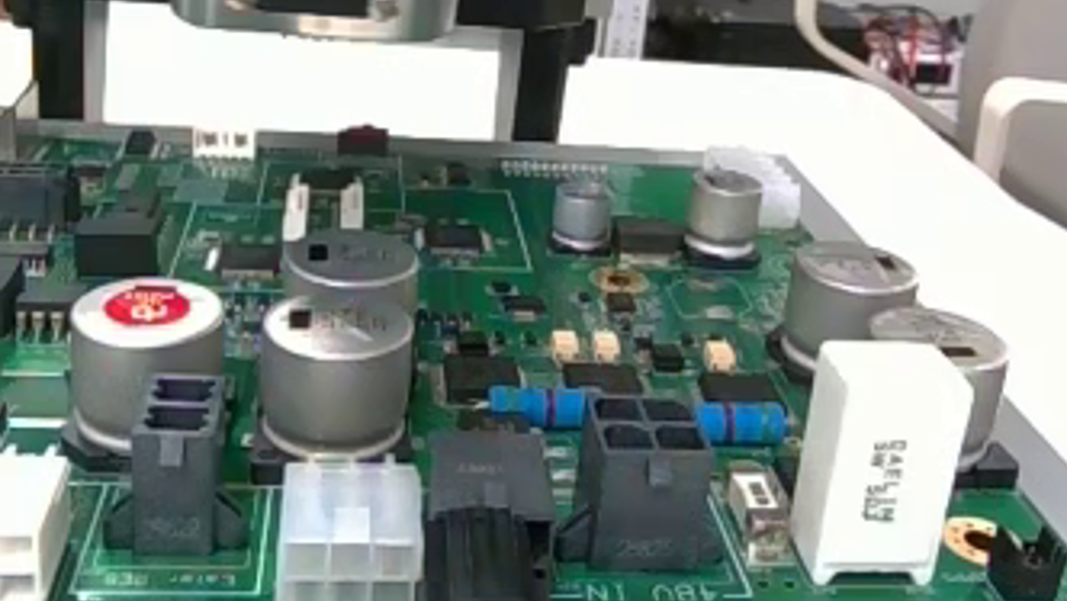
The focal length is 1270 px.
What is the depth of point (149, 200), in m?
0.229
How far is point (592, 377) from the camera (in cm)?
18.9
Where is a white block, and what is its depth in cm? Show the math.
Position in the image: (882, 448)
Opposite edges: (857, 577), (901, 343)
Apparent size = √((901 − 857)² + (577 − 343)²) = 238 px
Real size ≈ 2.9 cm
Distance = focal length × real size ÷ apparent size = 1270 × 2.9 ÷ 238 = 15.5 cm
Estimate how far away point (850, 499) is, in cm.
14.9
